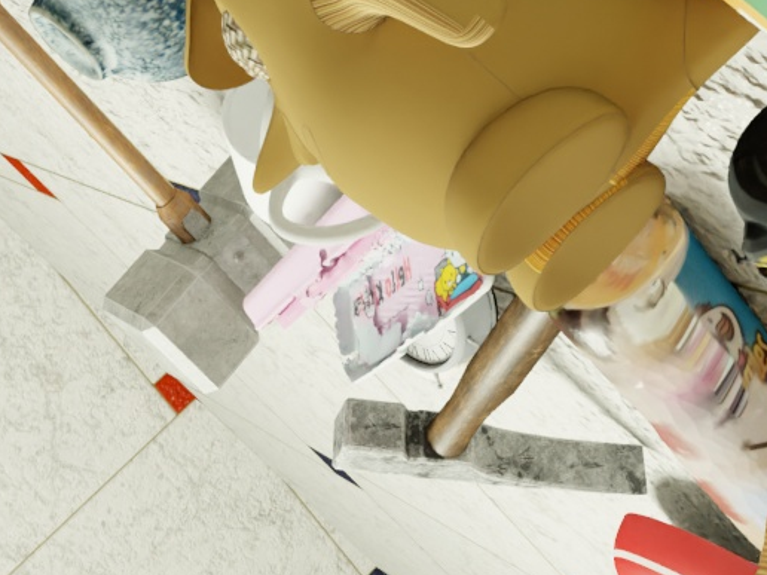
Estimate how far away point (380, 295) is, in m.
0.76
